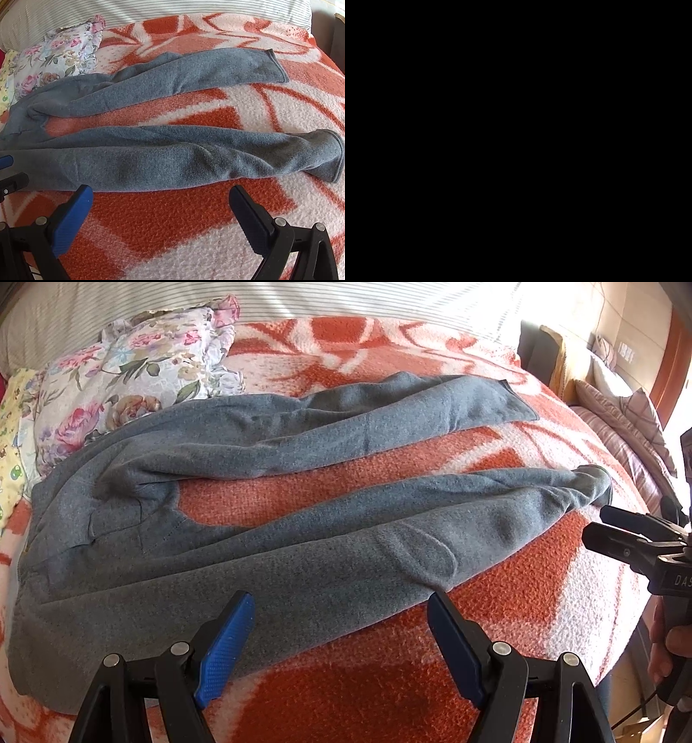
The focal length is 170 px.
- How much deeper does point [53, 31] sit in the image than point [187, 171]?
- 26.6 centimeters.
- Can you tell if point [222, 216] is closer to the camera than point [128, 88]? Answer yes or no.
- Yes.
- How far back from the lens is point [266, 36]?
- 39.5 centimeters.
